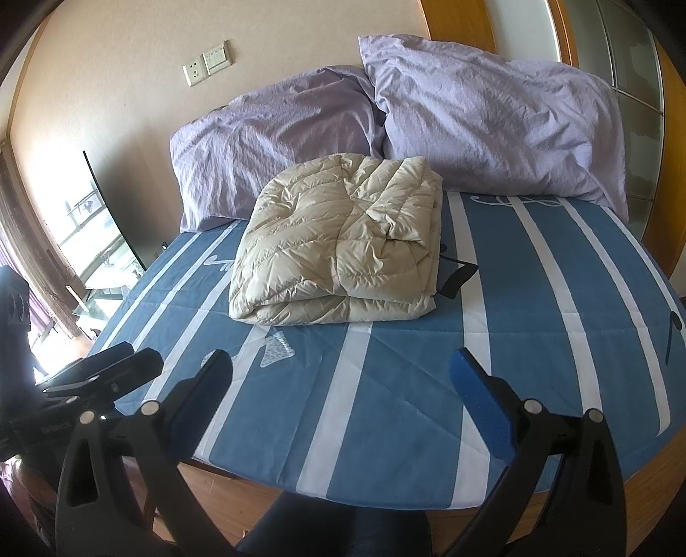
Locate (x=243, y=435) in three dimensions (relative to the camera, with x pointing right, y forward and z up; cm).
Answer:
(-9.8, 21.7, -15.6)

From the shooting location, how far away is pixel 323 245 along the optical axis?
0.276 meters

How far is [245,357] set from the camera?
0.294 m

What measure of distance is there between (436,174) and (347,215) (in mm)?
160

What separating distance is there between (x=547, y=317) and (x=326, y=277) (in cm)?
25.7

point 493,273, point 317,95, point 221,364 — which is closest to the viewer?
point 221,364

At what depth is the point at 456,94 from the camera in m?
0.366

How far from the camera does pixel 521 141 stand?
0.381 meters

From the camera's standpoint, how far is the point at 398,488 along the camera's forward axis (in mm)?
157

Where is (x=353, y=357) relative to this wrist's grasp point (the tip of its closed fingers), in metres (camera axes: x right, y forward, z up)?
(0.011, 0.136, -0.044)

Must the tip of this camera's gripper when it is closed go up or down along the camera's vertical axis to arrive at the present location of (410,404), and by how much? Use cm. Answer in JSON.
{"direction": "down", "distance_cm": 7.5}

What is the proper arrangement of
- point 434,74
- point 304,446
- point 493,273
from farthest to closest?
point 434,74
point 493,273
point 304,446

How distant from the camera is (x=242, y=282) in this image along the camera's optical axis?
12.53 inches

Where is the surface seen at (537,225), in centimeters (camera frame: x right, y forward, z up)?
(33.8, 35.8, 9.5)

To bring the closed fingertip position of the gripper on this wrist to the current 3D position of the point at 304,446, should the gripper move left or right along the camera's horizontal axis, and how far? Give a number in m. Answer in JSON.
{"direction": "left", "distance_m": 0.035}

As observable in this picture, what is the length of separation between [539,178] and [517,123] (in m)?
0.115

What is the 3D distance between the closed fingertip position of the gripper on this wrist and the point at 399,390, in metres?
0.128

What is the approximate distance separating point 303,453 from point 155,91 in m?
1.038

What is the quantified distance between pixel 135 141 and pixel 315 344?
104.6 centimetres

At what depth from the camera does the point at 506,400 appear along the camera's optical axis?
2.66 inches

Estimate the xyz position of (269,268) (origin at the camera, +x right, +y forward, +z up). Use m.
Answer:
(-0.079, 0.280, 0.013)

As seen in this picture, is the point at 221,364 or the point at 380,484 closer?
the point at 221,364

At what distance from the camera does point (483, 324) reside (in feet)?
0.835

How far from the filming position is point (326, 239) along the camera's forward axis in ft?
0.932

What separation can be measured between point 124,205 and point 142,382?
1.164 meters

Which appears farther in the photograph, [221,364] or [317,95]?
[317,95]

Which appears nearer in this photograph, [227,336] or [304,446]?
[304,446]
